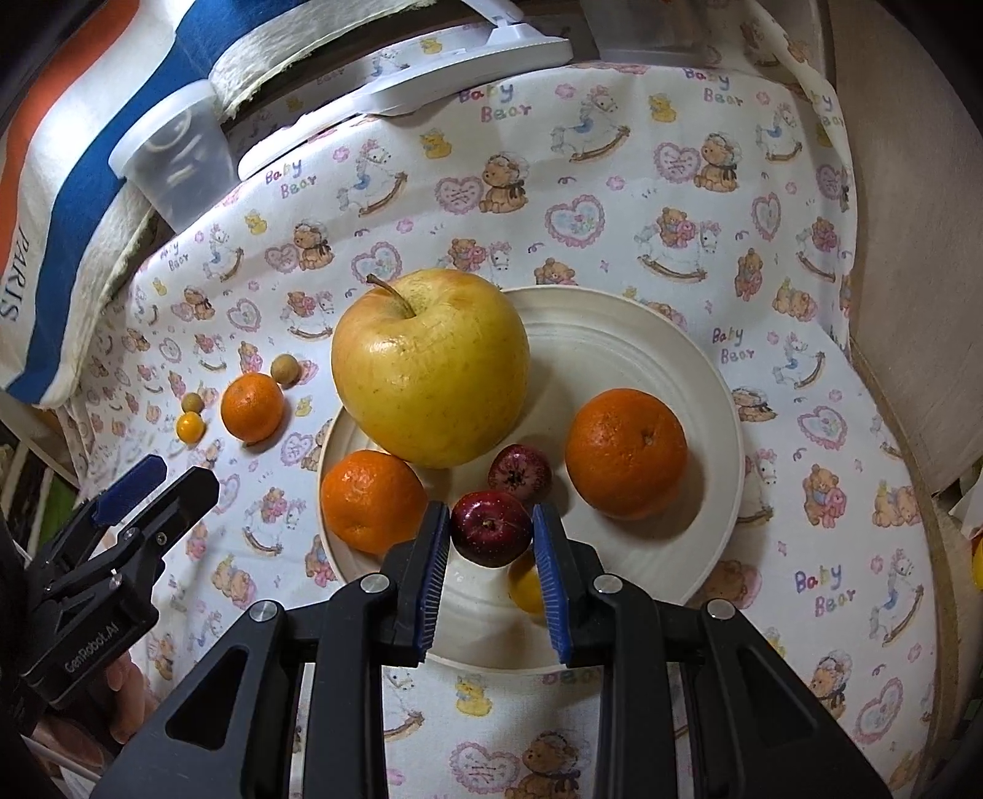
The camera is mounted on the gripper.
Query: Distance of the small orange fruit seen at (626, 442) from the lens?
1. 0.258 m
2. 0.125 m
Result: 2.
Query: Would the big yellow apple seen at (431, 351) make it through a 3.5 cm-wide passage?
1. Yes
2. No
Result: 2.
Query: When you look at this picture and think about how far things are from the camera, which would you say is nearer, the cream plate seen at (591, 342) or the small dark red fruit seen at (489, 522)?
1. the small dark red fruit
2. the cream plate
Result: 1.
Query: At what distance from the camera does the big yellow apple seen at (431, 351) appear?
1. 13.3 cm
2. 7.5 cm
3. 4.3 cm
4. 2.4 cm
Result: 1.
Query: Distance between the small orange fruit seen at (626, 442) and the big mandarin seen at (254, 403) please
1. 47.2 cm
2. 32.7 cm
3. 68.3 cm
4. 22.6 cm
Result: 4.
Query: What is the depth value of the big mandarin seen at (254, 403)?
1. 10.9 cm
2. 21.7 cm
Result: 2.
